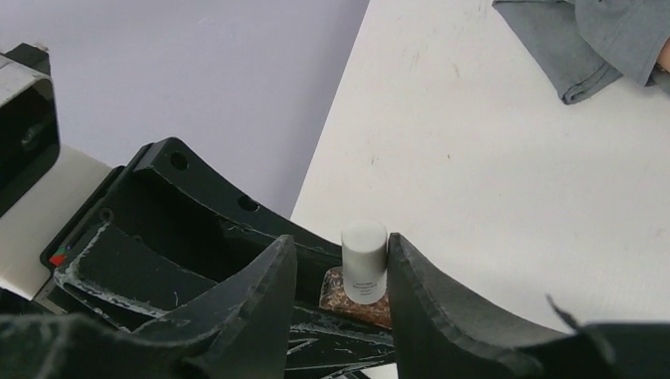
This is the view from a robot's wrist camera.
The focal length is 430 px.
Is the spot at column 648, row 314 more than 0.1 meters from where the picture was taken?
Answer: yep
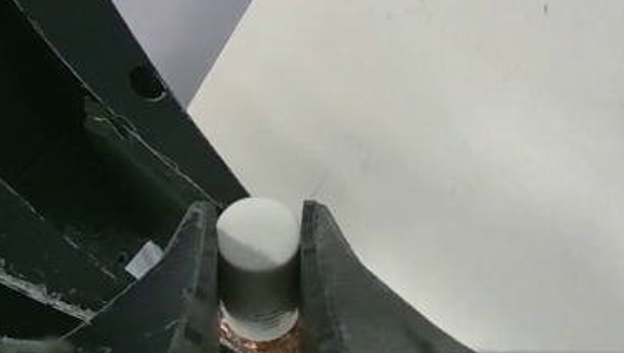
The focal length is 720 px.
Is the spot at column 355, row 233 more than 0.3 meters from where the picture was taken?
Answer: yep
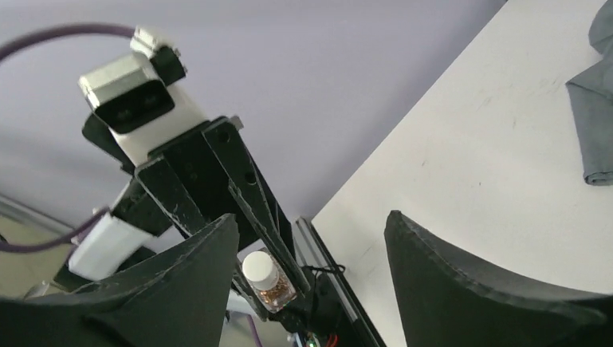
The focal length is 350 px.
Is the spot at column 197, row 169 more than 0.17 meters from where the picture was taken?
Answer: yep
